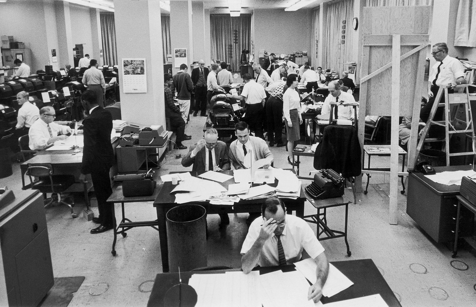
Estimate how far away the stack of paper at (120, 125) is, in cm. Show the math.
Opposite edges: (112, 124), (126, 124)
Physical span ≈ 23.8 cm
Span in the image = 126 − 112 = 14 px
Focal length ≈ 410 px
Distance = focal length × physical span ÷ span in the image = 410 × 23.8 ÷ 14 = 697.0 cm
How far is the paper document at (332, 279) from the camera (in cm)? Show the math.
Opposite edges: (293, 263), (353, 283)
Physical span ≈ 38.7 cm
Span in the image = √((353 − 293)² + (283 − 263)²) = 63 px
Distance = focal length × physical span ÷ span in the image = 410 × 38.7 ÷ 63 = 251.9 cm
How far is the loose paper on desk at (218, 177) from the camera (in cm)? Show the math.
Opposite edges: (198, 175), (233, 177)
Physical span ≈ 37.0 cm
Span in the image = √((233 − 198)² + (177 − 175)²) = 35 px
Distance = focal length × physical span ÷ span in the image = 410 × 37.0 ÷ 35 = 433.4 cm
